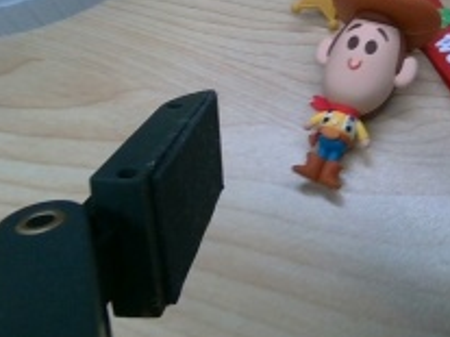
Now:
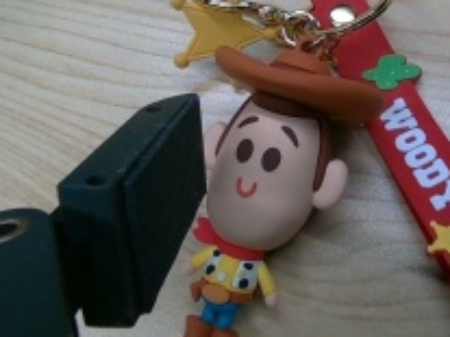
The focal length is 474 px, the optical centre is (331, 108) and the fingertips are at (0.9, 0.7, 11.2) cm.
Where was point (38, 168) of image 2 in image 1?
[189, 77]
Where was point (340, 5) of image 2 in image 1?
out of view
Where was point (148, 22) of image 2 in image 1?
out of view
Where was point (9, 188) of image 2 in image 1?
[169, 89]
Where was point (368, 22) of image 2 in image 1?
out of view
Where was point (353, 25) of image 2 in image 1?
out of view
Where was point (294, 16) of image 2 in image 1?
out of view
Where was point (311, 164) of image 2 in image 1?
[395, 55]
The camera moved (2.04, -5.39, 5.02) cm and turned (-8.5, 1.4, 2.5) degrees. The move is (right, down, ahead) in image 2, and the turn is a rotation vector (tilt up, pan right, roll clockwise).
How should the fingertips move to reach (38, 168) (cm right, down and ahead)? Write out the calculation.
Same point in image 1: (189, 77)
Lens distortion: small
Corrected for the turn = (189, 77) rotated by (8.5, -1.4, -2.5) degrees = (170, 11)
Disparity in y = 11 - 168 = -157 px
Pixels from centre = 11 - 108 = -97 px
Depth = (focal length * move down - pixels from centre * move ahead) / disparity = (474 * (-5.39) - (-97) * 5.02) / (-157) = (-2554.86 - (-486.94)) / (-157) = -2067.92 / (-157) = 13.2 cm
Right of the camera = (x - centre x) * depth / focal length = (38 - 331) * 13.2 / 474 = -8.2 cm
Down from the camera = (y - centre y) * depth / focal length = (168 - 108) * 13.2 / 474 = 1.7 cm
Offset = (right, down, depth) - fingertips = (-8.2, 1.7, 13.2) - (0.9, 0.7, 11.2) = (-9.1, 1.0, 2.0) cm
Is that point where the fingertips would close? no
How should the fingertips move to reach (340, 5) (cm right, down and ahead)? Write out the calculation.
Same point in image 1: out of view, so can't triangulate
Depth ≈ 13.4 cm
Right of the camera = (x - centre x) * depth / focal length = (340 - 331) * 13.4 / 474 = 0.3 cm
Down from the camera = (y - centre y) * depth / focal length = (5 - 108) * 13.4 / 474 = -2.9 cm
Offset = (right, down, depth) - fingertips = (0.3, -2.9, 13.4) - (0.9, 0.7, 11.2) = (-0.6, -3.6, 2.2) cm
Is that point where the fingertips would close? no
